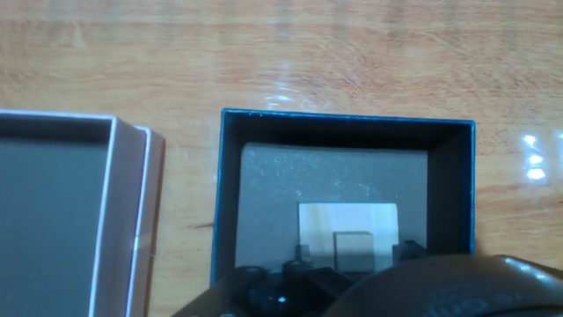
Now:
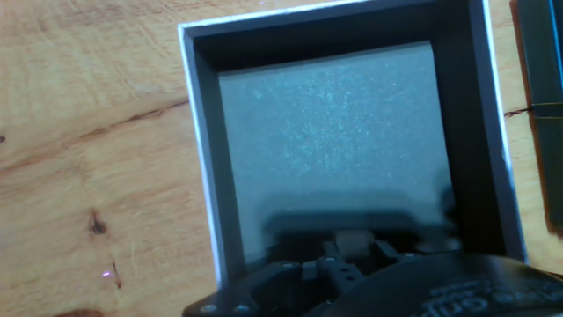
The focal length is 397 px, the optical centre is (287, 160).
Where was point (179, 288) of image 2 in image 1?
out of view
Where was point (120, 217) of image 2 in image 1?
out of view
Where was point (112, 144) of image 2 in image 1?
out of view
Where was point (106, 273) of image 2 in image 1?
out of view
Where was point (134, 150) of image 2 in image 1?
out of view
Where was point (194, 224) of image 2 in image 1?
out of view
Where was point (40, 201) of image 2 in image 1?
out of view
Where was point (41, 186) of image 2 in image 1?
out of view
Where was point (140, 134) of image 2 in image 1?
out of view
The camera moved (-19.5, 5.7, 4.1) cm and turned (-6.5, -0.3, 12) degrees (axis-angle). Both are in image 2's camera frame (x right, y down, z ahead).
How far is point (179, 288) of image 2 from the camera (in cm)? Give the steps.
Same point in image 1: out of view, so can't triangulate
Depth by eye ≈ 26.7 cm
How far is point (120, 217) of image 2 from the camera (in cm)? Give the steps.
Same point in image 1: out of view, so can't triangulate
Depth by eye ≈ 26.8 cm
